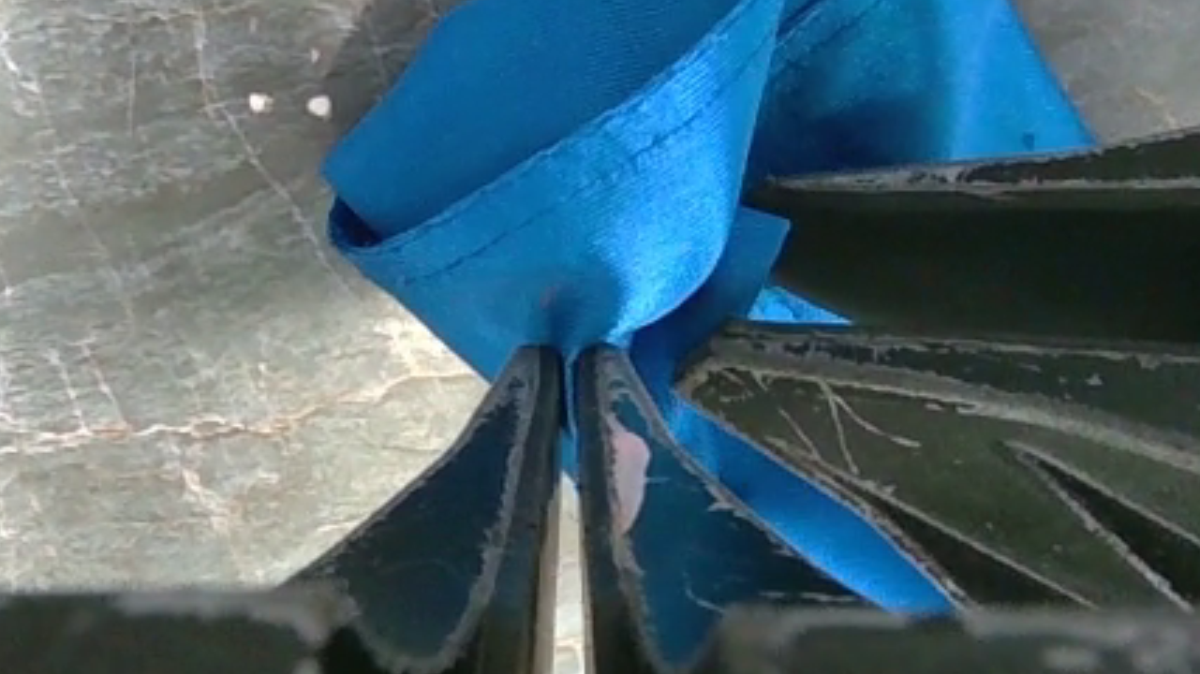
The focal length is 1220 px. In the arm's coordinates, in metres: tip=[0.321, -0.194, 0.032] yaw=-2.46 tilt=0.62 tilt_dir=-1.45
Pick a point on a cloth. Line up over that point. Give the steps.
Cloth: pixel (748, 29)
Where the gripper would land: (510, 302)
Offset right in the image ≈ 0.016 m
Offset up in the image ≈ 0.044 m
Image right, in the arm's axes = (cos(yaw), sin(yaw)) = (cos(-2.46), sin(-2.46)) = (-0.777, -0.630)
Image up, in the arm's axes = (-sin(yaw), cos(yaw)) = (0.630, -0.777)
Move = offset right × image right + offset up × image up = 0.016 × (-0.777, -0.630) + 0.044 × (0.630, -0.777) = (0.015, -0.044) m
Target = tip + move = (0.321, -0.194) + (0.015, -0.044) = (0.336, -0.238) m
Length of the move = √(0.015² + (-0.044)²) = 0.046 m
Already lined up (within 0.02 m)? 0.046 ≥ 0.02, so no
